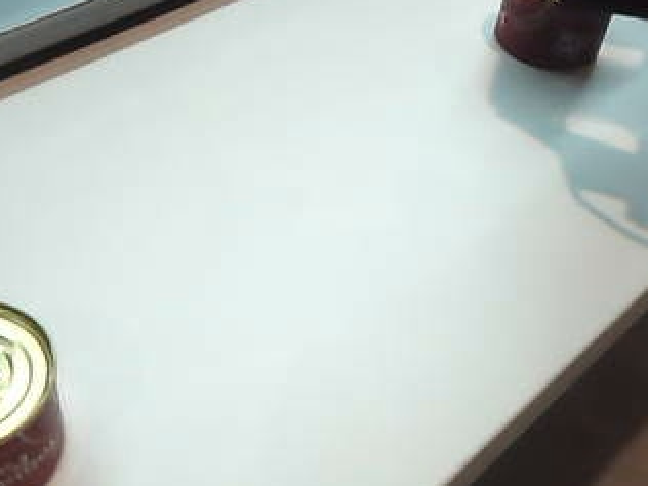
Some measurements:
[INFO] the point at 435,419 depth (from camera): 30.0 centimeters
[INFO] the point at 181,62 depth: 42.7 centimeters
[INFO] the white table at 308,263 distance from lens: 34.5 centimeters
